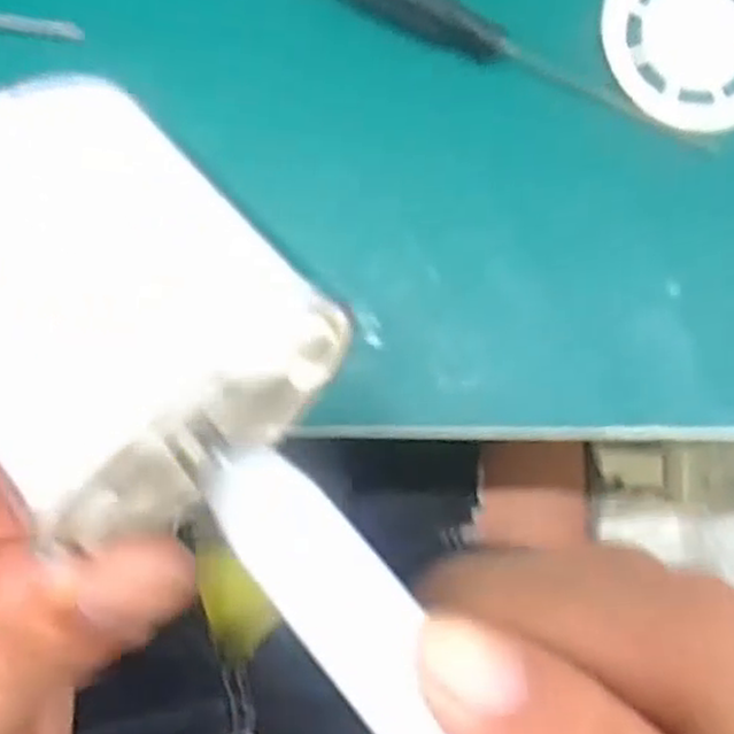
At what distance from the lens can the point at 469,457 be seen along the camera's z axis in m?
0.467

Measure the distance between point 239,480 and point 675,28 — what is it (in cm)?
22.1

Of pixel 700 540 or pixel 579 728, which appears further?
pixel 700 540

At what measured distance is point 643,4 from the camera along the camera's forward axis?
0.265m

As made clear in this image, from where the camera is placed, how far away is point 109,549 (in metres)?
0.127

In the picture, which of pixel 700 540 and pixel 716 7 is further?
pixel 700 540

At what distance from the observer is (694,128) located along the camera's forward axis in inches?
10.54

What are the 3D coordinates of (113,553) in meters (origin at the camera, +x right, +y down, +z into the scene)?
(-0.039, 0.028, 0.127)

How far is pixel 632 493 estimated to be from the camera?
2.513 feet

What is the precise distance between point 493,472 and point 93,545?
1.387 ft

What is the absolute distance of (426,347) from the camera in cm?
25.3

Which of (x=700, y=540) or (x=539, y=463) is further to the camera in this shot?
(x=700, y=540)

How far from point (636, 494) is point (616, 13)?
1.879 feet

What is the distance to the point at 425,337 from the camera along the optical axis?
0.254m

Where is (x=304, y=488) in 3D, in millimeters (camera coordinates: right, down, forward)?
(-9, 18, 125)

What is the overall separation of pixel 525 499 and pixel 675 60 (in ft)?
1.022

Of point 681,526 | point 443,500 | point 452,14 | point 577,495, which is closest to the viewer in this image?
point 452,14

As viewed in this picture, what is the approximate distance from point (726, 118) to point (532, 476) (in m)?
0.299

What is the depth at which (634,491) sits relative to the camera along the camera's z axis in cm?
76.5

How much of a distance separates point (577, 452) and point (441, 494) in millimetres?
111

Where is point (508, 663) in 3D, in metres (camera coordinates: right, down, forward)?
(0.018, 0.037, 0.106)

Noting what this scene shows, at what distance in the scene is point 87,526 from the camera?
0.125 metres

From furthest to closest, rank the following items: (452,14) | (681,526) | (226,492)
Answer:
1. (681,526)
2. (452,14)
3. (226,492)
